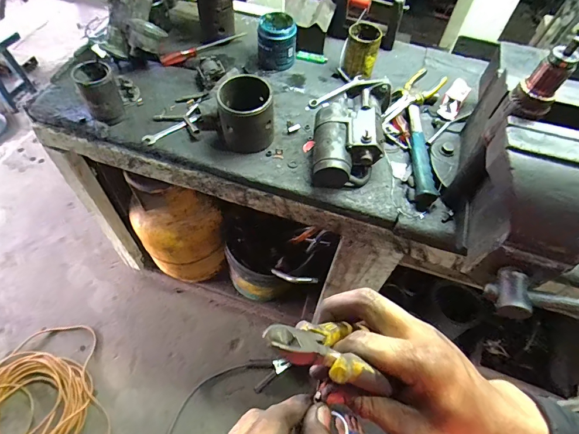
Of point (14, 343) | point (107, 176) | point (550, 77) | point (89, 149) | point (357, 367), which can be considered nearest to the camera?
point (357, 367)

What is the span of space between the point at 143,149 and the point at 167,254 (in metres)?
0.455

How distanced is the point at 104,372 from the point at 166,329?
0.827ft

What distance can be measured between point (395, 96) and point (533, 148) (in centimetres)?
45.9

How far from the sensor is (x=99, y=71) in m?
0.763

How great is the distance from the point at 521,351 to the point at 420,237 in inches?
31.54

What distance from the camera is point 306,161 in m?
0.771

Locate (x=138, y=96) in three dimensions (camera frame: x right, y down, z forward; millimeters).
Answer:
(-363, -290, 859)

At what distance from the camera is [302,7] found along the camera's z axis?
93.4 centimetres

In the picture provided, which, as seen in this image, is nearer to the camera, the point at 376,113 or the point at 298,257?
the point at 376,113

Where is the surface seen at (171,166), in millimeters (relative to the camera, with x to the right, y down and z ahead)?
(-261, -111, 791)

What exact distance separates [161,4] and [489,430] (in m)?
1.066

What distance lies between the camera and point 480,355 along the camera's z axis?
1.183m

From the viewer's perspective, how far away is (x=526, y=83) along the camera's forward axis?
0.429 metres

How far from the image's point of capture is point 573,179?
1.365 feet

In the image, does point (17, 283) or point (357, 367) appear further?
point (17, 283)

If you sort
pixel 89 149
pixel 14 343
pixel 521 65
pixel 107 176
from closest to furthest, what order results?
pixel 521 65
pixel 89 149
pixel 107 176
pixel 14 343

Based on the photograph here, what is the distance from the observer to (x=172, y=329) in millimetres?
1363

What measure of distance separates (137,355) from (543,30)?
5.997ft

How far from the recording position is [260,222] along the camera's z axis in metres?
1.229

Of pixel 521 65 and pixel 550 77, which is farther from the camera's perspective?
pixel 521 65

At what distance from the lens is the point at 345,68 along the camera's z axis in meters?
0.893

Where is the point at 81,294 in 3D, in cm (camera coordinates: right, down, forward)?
(-86.0, 32.0, 147.7)
